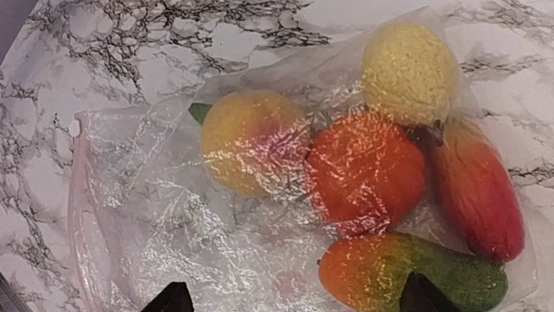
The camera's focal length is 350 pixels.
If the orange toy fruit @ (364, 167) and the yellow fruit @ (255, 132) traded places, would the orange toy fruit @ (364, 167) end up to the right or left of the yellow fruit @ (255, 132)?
left
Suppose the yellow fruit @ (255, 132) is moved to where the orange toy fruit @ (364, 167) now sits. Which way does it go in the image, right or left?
right
